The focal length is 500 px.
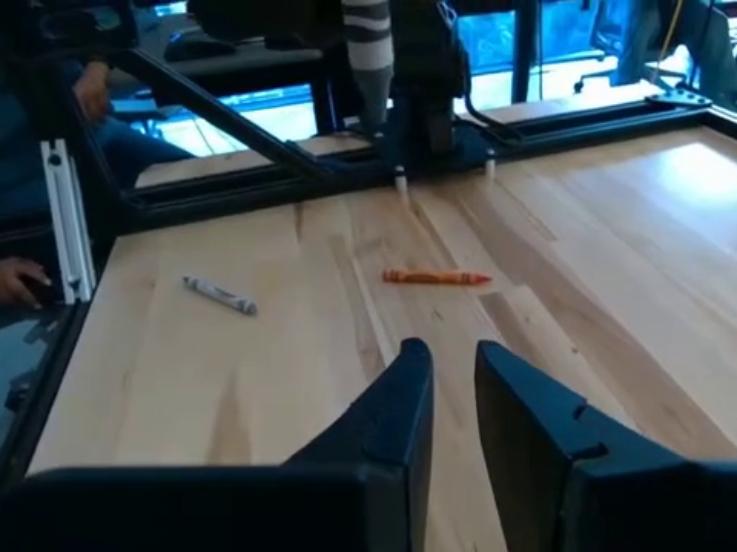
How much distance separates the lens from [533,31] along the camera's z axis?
2.338 metres

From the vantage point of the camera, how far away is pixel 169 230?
1.776 ft

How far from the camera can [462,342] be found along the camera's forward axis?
35.8cm

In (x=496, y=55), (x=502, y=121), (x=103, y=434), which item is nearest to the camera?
(x=103, y=434)

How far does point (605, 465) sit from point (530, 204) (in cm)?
47.9

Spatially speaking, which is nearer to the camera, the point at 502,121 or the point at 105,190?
the point at 105,190

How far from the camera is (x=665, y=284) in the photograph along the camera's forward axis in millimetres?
380

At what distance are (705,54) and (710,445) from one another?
2.942 meters

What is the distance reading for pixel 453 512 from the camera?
25.9cm

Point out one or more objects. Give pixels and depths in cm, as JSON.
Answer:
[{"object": "held grey crayon", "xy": [369, 37], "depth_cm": 9.3}]

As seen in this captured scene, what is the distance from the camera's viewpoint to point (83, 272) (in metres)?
0.466

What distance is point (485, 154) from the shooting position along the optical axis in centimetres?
55.3

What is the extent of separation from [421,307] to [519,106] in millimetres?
443

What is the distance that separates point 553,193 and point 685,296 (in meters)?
0.188

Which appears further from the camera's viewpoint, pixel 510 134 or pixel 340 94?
pixel 340 94

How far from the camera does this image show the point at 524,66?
2436mm

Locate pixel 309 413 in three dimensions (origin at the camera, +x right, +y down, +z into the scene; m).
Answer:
(-0.037, 0.088, 0.325)

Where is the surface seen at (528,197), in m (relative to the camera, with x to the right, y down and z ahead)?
(0.171, -0.084, 0.515)
